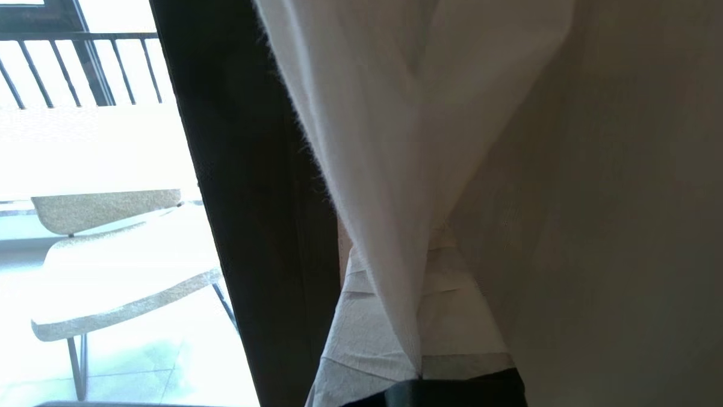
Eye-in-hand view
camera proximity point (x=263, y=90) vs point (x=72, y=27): point (x=263, y=90)
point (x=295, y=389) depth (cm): 54
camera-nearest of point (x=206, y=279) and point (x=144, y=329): point (x=206, y=279)
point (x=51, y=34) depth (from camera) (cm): 175
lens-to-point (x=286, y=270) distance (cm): 43
